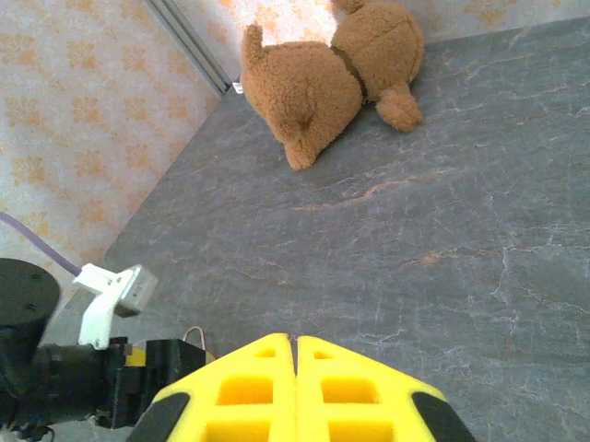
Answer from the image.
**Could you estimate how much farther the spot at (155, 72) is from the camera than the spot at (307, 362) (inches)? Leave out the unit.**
25.8

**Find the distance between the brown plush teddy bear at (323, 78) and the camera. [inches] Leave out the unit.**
16.9

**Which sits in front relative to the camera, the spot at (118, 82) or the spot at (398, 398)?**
spot at (398, 398)

